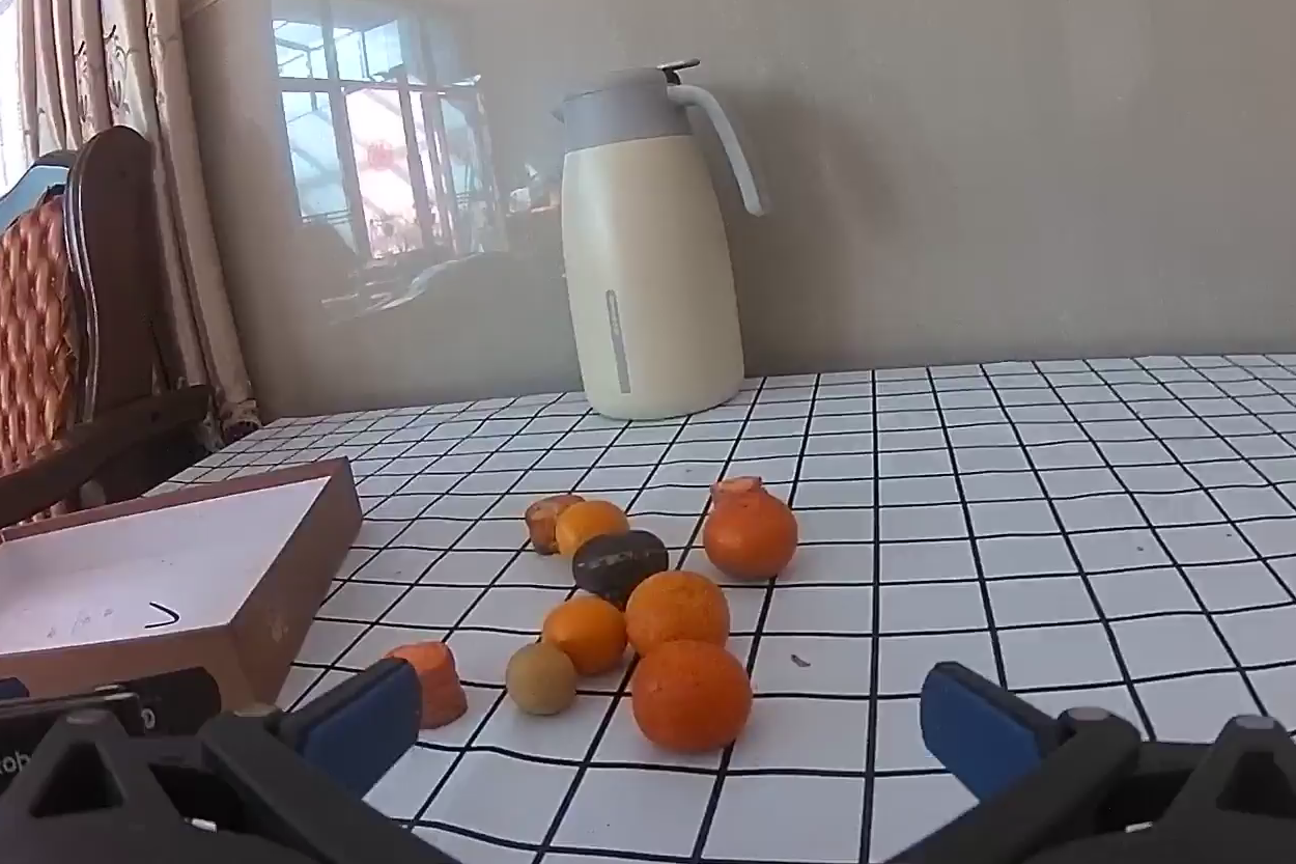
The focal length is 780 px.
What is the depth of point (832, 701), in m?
0.26
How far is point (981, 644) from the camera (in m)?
0.28
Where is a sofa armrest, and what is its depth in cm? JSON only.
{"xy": [45, 474], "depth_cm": 55.7}
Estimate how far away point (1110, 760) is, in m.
0.07
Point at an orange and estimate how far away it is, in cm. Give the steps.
Position in the image: (689, 694)
Endpoints: (631, 696), (751, 696)
Size in the image = 751 − 631 = 120 px
Actual size ≈ 3.9 cm
Distance = focal length × actual size ÷ size in the image = 780 × 3.9 ÷ 120 = 25.4 cm
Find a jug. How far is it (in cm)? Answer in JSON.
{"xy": [649, 273], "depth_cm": 55.7}
